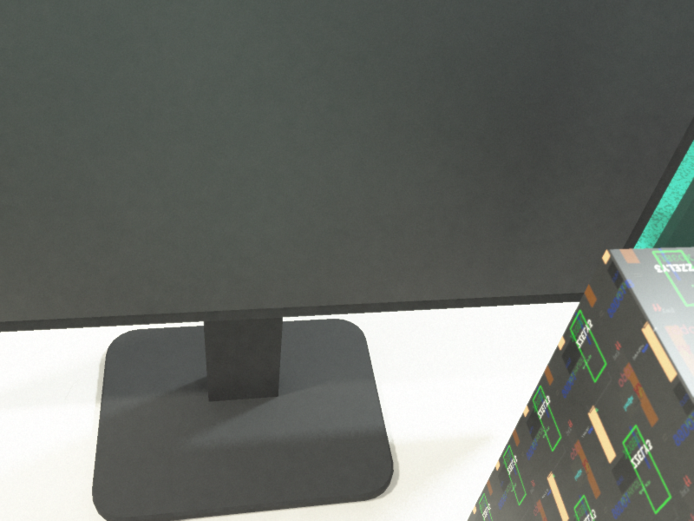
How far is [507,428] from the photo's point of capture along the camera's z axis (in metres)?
0.57

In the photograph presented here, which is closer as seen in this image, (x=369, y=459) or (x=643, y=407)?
(x=643, y=407)

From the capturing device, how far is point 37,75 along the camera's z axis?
1.060 feet

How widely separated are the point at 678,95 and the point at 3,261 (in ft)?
1.30

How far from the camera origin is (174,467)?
0.51 metres

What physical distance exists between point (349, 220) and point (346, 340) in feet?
0.69

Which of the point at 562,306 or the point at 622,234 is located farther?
the point at 562,306

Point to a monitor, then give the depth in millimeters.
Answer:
[310,207], 407 millimeters

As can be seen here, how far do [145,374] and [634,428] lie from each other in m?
0.40

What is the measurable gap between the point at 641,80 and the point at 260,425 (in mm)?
359

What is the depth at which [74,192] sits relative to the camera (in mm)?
373

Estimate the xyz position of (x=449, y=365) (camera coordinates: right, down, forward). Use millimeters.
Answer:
(91, 92, 614)

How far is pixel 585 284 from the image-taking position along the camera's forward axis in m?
0.50

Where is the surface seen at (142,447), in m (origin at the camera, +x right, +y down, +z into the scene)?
(-0.152, 0.139, 0.518)

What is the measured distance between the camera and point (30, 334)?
0.59m

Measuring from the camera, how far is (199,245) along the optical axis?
1.362ft

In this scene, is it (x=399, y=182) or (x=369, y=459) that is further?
(x=369, y=459)

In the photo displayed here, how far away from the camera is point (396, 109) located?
36.7cm
